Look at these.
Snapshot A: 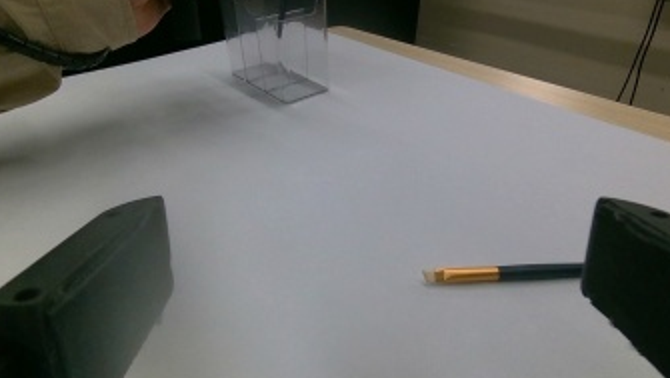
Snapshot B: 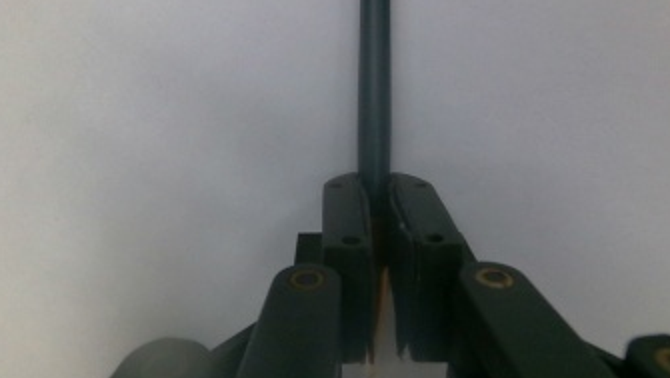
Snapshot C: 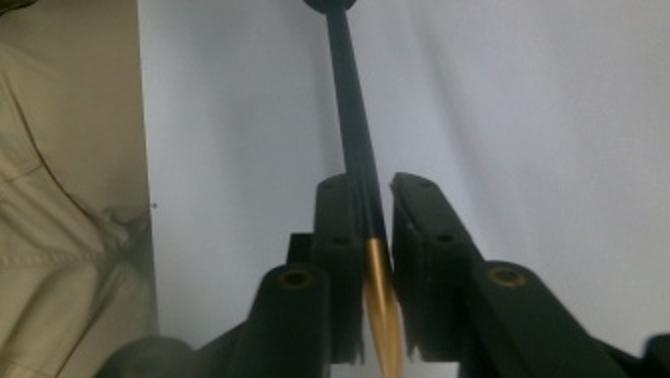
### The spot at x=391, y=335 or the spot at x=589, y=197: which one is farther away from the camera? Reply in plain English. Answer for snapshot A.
I'd go with the spot at x=589, y=197.

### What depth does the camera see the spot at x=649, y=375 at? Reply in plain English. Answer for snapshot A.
Close to 194mm.

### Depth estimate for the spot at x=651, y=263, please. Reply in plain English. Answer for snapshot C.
Close to 159mm.

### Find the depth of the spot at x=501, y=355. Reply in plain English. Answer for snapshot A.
I'd say 206mm.

